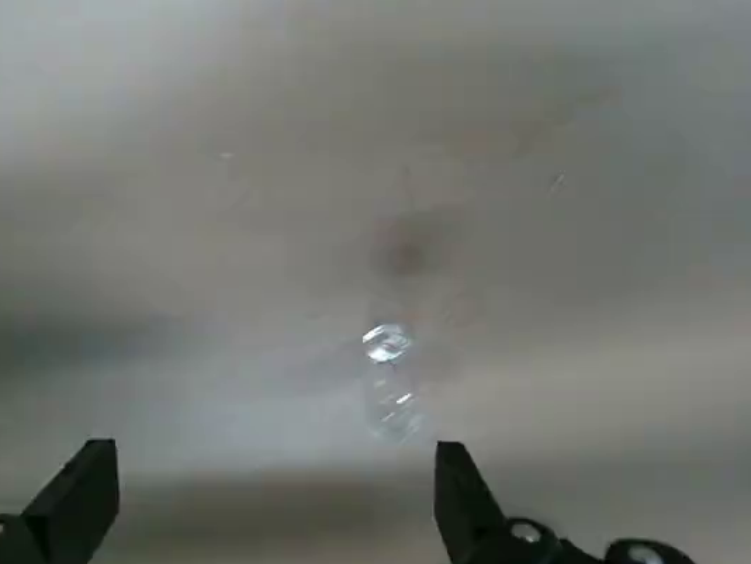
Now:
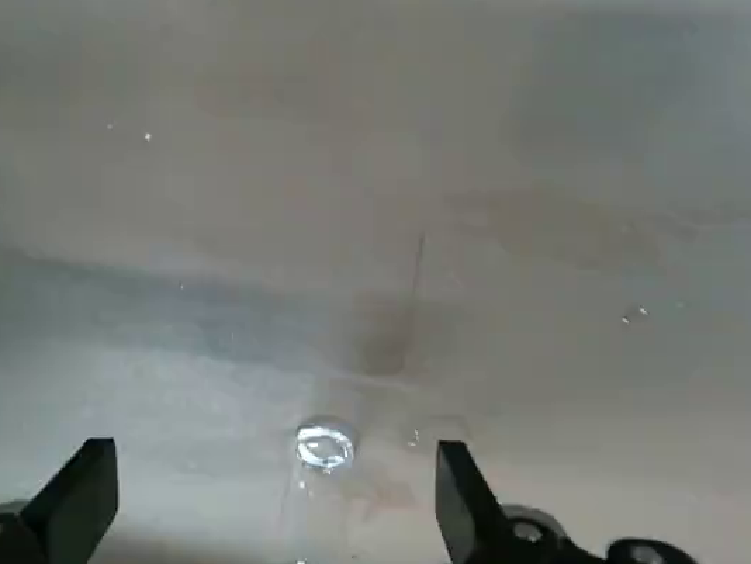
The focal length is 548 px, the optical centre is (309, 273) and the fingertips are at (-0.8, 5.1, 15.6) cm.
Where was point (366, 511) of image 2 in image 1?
[431, 391]
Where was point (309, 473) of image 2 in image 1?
[379, 369]
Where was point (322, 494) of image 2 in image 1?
[395, 385]
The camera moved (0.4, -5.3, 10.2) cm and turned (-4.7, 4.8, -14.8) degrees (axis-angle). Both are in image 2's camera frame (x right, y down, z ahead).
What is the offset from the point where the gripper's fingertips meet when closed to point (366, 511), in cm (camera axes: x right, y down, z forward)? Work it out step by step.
Same point in image 1: (431, 391)
Lens distortion: small
With the camera's turn undone = (431, 391) rotated by (4.7, -4.8, 14.8) degrees = (355, 364)
Shift in y = 364 - 511 = -147 px
Pixels from centre = 364 - 273 = 91 px
Depth = (focal length * move down - pixels from centre * move ahead) / shift = (548 * (-5.3) - 91 * 10.2) / (-147) = (-2904.4 - 928.2) / (-147) = -3832.6 / (-147) = 26.1 cm
Right of the camera = (x - centre x) * depth / focal length = (366 - 309) * 26.1 / 548 = 2.7 cm
Down from the camera = (y - centre y) * depth / focal length = (511 - 273) * 26.1 / 548 = 11.3 cm
Offset = (right, down, depth) - fingertips = (2.7, 11.3, 26.1) - (-0.8, 5.1, 15.6) = (3.5, 6.2, 10.5) cm
Between the fingers? no
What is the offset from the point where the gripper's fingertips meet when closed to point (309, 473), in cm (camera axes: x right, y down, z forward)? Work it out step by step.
Same point in image 1: (379, 369)
Lens distortion: small
With the camera's turn undone = (379, 369) rotated by (4.7, -4.8, 14.8) degrees = (312, 332)
Shift in y = 332 - 473 = -141 px
Pixels from centre = 332 - 273 = 59 px
Depth = (focal length * move down - pixels from centre * move ahead) / shift = (548 * (-5.3) - 59 * 10.2) / (-141) = (-2904.4 - 601.8) / (-141) = -3506.2 / (-141) = 24.9 cm
Right of the camera = (x - centre x) * depth / focal length = (309 - 309) * 24.9 / 548 = 0.0 cm
Down from the camera = (y - centre y) * depth / focal length = (473 - 273) * 24.9 / 548 = 9.1 cm
Offset = (right, down, depth) - fingertips = (0.0, 9.1, 24.9) - (-0.8, 5.1, 15.6) = (0.8, 4.0, 9.3) cm
Between the fingers? no
